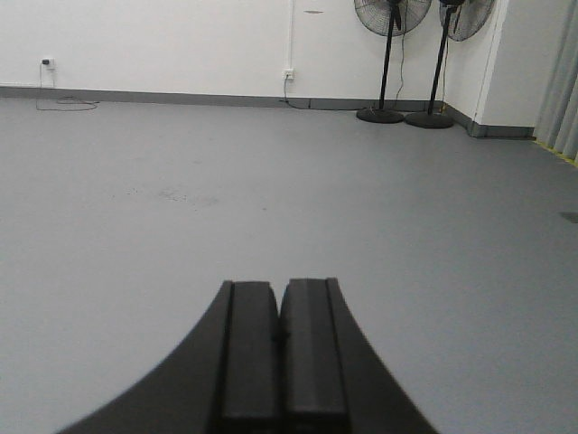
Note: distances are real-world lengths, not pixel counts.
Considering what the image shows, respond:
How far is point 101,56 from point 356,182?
2.51 meters

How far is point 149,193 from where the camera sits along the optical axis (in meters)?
2.26

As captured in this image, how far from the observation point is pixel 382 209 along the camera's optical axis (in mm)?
2185

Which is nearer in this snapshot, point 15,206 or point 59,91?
point 15,206

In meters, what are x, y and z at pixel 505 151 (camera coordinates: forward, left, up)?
(3.015, -1.489, 0.318)

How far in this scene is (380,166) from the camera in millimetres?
2710

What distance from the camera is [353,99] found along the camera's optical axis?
153.28 inches

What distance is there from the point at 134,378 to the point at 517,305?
1245 millimetres

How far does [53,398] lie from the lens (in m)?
1.13

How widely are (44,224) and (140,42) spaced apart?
2215 millimetres

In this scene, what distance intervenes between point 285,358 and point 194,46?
388.2 centimetres

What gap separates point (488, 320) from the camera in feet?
4.78

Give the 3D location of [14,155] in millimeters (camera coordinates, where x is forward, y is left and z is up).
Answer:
(2673, 1583, 257)

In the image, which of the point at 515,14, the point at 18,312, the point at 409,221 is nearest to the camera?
the point at 18,312

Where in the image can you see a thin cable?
[63, 101]

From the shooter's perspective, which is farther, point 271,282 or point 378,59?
point 378,59

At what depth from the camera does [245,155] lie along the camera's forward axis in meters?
2.80

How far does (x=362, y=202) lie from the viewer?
224.4 centimetres
